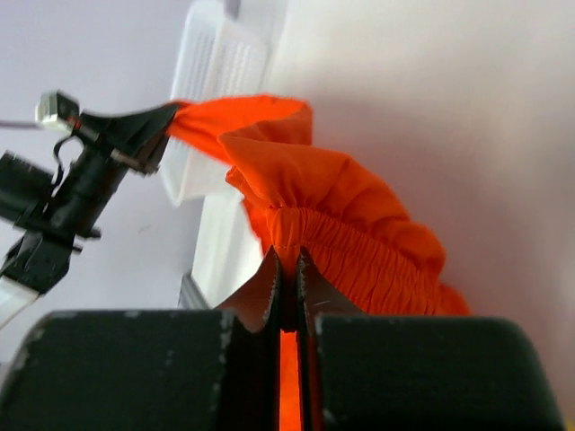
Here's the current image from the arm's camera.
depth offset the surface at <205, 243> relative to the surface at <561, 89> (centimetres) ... 63.1
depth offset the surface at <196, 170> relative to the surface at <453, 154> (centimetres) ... 31.5
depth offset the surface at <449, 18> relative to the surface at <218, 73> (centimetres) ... -22.6
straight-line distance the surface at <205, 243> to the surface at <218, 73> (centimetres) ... 45.7
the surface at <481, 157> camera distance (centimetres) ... 27.6
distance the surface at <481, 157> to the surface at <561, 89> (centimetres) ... 6.9
